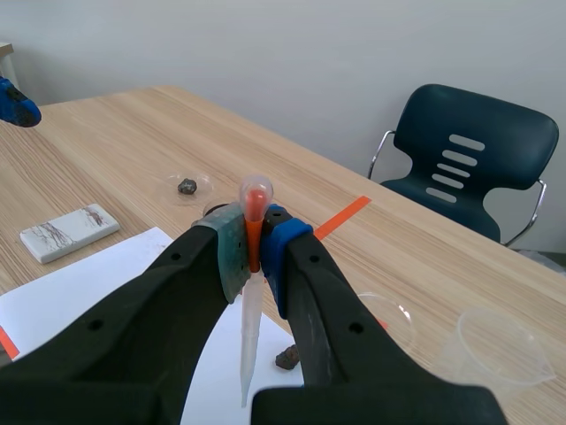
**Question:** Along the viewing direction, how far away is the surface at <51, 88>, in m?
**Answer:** Maybe 1.313 m.

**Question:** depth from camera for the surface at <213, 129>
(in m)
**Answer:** About 0.775 m from the camera.

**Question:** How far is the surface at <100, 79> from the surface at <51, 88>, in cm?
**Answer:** 20.3 cm or so.

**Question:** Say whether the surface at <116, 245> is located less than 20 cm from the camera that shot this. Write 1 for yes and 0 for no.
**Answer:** 0

